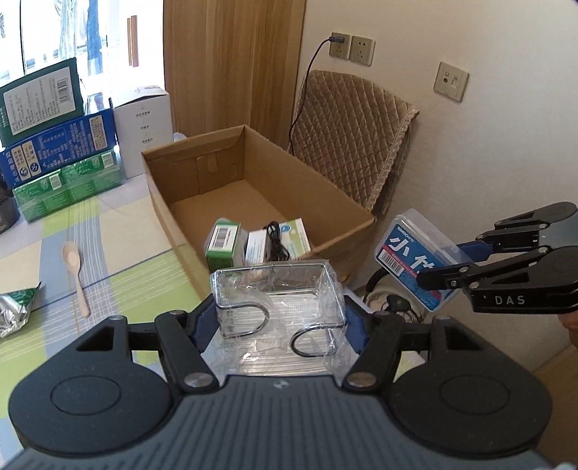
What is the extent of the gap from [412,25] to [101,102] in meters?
0.789

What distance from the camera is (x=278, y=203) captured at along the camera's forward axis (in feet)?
1.710

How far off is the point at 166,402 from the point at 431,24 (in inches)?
32.33

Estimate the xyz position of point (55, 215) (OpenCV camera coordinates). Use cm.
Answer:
(-51.6, -4.4, 45.9)

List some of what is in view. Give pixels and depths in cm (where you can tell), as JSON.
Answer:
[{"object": "checked tablecloth", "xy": [111, 241], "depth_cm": 43.7}, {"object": "open cardboard box", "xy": [346, 204], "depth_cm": 37.0}, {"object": "case", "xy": [413, 256]}, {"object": "wooden spoon", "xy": [74, 273], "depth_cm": 37.0}, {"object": "foil pouch", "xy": [8, 316]}]

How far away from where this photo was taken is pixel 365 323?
0.344 ft

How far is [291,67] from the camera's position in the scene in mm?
873

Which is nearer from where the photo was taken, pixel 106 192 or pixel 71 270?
pixel 71 270

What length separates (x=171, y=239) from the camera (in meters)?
0.401

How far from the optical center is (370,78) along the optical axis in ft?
2.343

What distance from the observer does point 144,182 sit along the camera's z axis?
57.1cm

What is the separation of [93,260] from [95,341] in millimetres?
433

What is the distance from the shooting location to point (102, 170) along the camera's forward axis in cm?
49.5

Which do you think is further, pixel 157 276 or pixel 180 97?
pixel 180 97

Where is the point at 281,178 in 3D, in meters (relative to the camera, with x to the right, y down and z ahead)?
(-0.013, -0.098, 0.482)

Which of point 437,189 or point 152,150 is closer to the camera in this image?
point 152,150

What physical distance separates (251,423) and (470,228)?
0.803m

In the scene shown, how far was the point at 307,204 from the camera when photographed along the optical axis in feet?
1.461
